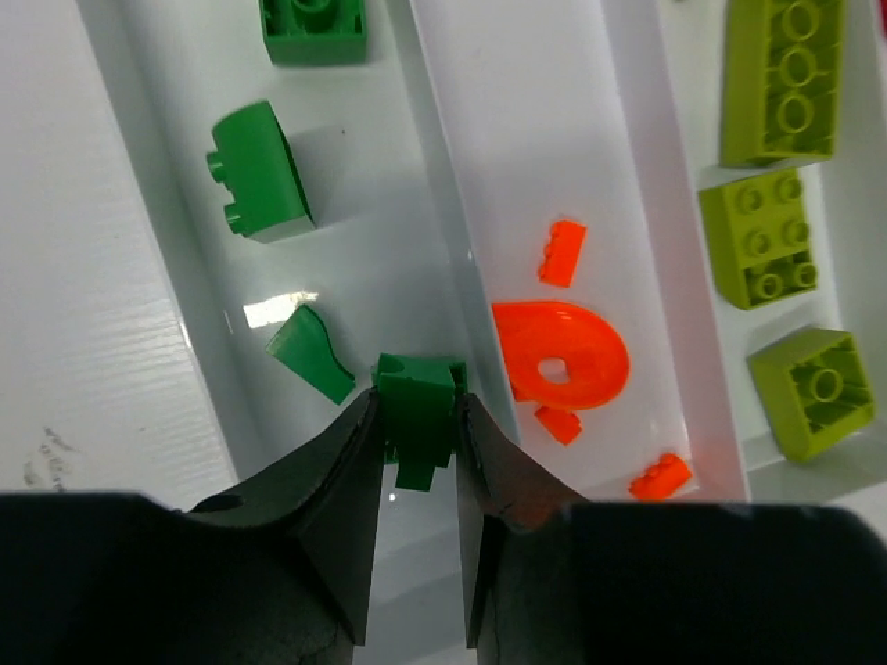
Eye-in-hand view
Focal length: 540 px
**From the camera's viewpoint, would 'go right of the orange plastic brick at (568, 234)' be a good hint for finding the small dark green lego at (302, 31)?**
no

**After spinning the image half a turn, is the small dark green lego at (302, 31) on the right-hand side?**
yes

